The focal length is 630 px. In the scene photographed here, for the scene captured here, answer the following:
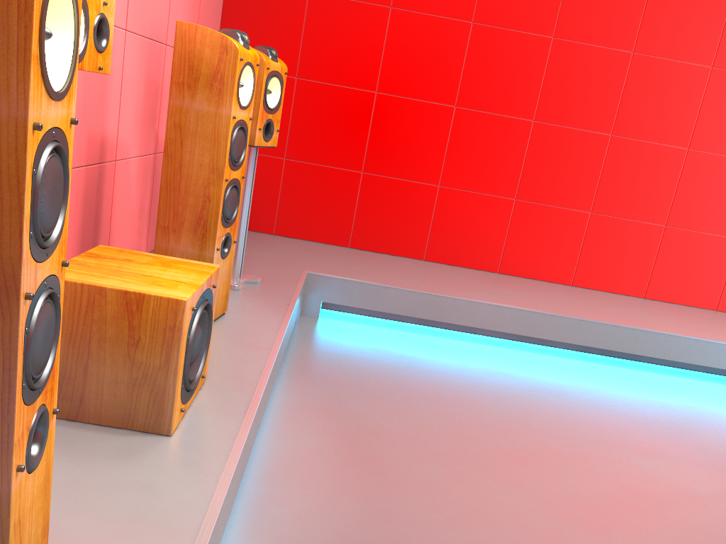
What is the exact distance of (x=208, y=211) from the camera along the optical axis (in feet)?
7.22

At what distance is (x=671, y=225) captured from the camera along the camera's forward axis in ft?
13.4

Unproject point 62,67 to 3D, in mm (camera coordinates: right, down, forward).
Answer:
(-408, -277, 853)

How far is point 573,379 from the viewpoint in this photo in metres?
3.19

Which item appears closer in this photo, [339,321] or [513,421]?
[513,421]

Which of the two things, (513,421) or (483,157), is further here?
(483,157)

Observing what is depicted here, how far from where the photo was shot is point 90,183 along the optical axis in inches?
90.9

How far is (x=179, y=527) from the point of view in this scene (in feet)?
4.09

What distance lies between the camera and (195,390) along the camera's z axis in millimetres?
1762

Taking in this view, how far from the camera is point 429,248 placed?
413 centimetres

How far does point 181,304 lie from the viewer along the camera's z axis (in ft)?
4.84

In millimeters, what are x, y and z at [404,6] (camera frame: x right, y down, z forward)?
(249, -1593, 3772)

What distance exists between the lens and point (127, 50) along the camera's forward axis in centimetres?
245

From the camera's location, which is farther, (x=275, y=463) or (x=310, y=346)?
(x=310, y=346)

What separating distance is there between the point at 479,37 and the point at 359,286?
1727 mm

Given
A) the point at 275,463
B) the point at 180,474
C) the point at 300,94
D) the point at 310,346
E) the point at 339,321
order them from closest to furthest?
the point at 180,474 < the point at 275,463 < the point at 310,346 < the point at 339,321 < the point at 300,94

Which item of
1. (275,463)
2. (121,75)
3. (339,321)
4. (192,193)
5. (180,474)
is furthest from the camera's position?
(339,321)

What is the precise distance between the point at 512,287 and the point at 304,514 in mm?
2423

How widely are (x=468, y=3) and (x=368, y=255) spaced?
163 cm

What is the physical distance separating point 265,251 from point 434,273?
1031mm

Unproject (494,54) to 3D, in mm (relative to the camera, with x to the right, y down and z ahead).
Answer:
(803, -1331, 3838)

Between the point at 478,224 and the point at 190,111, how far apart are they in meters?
2.38

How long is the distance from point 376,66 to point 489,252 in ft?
4.55
